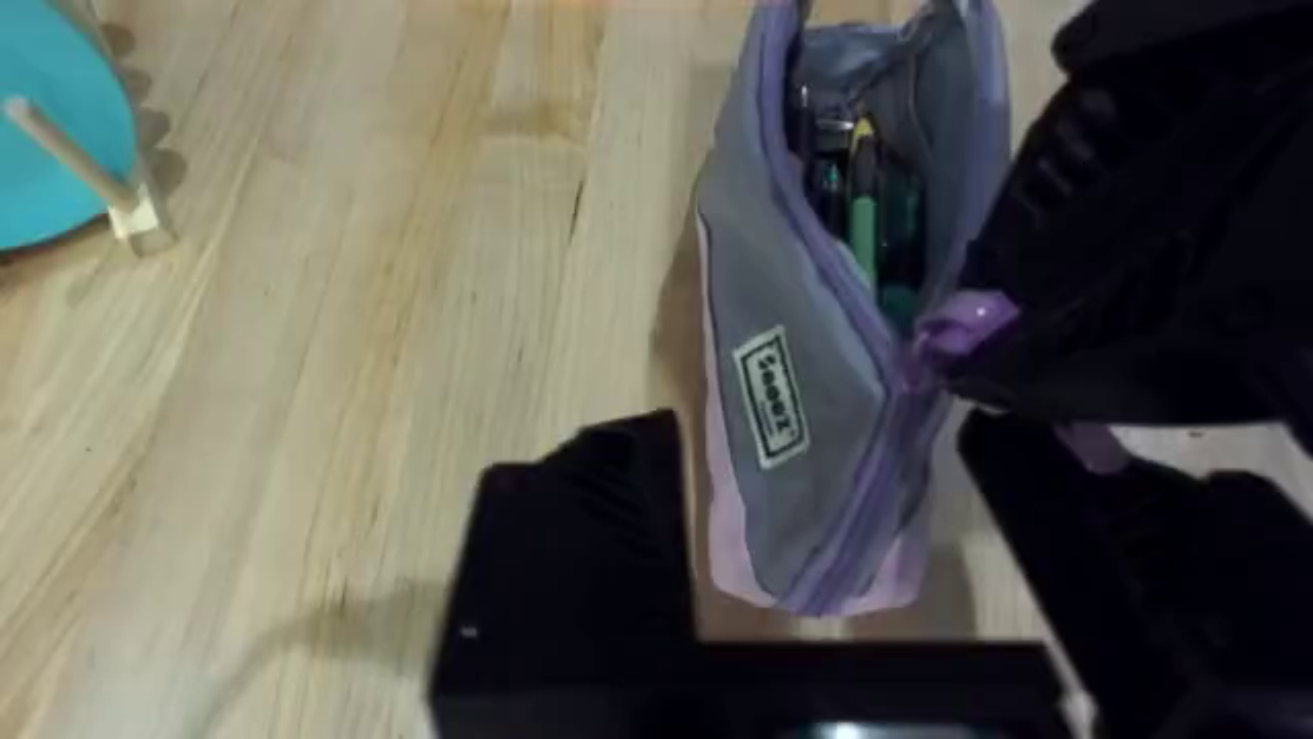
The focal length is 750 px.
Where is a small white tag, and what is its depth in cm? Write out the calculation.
Pixel: (768, 378)
Edges: (758, 335), (787, 461)
Size in the image = sqrt((787 - 758)^2 + (461 - 335)^2) = 129 px
Physical size: about 3.7 cm
Distance from the camera = focal length * physical size / size in the image = 750 * 3.7 / 129 = 21.5 cm
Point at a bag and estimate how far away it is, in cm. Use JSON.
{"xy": [823, 423], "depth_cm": 21.4}
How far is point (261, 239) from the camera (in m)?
0.303
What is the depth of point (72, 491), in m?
0.263
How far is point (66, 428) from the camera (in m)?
0.271
